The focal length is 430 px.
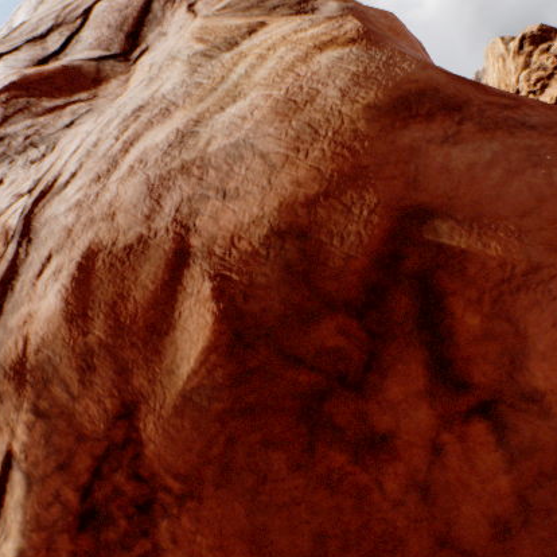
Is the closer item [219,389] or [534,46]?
[219,389]

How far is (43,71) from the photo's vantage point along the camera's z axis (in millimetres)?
9488

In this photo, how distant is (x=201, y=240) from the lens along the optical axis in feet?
13.6

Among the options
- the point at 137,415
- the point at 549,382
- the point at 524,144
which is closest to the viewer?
the point at 549,382

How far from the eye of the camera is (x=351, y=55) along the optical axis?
167 inches

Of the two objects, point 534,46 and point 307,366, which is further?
point 534,46

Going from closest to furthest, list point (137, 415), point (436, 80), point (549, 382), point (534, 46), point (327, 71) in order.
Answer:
point (549, 382) < point (436, 80) < point (327, 71) < point (137, 415) < point (534, 46)

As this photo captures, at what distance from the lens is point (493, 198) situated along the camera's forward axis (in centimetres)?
317

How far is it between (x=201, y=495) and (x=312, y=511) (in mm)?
1146

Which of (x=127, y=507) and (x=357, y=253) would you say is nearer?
(x=357, y=253)

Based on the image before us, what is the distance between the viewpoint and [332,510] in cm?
379

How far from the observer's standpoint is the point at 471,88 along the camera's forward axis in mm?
3984

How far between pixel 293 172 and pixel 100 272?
2.45 m

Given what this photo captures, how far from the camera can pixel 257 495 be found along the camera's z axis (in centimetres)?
405

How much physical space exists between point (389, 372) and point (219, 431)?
170 centimetres

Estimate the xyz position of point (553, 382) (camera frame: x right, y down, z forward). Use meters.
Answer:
(2.05, 0.78, 3.00)

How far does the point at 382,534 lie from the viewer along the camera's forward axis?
142 inches

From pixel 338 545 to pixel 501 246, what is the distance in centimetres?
293

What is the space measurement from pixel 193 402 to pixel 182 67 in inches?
170

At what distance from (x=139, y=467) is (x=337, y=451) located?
88.3 inches

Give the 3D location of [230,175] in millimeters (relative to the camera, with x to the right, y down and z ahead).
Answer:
(-422, -962, 4041)

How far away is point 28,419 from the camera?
5.41m

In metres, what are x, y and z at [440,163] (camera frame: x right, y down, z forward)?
(1.35, -0.96, 3.39)
